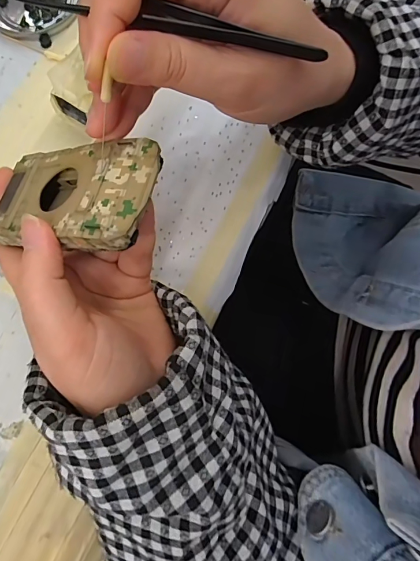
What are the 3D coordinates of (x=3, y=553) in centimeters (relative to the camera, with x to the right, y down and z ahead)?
(-11.7, 14.4, 22.9)

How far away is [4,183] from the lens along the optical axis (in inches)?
7.53

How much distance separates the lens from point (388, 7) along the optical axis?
7.57 inches

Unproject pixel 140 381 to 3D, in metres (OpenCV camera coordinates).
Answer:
(-0.033, 0.039, 0.176)

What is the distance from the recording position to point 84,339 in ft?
0.528

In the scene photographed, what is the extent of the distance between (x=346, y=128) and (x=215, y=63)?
10.2 centimetres

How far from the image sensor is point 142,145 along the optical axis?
0.157 m

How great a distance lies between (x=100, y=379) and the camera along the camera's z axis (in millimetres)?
167

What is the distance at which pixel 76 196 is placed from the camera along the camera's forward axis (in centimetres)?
16.1

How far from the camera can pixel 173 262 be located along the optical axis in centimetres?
25.7

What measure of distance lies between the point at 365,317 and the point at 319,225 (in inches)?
6.57

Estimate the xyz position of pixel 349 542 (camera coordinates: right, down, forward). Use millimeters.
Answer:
(61, 117, 224)

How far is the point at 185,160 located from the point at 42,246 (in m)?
0.142

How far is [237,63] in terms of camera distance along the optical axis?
144 mm

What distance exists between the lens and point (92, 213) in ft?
0.502
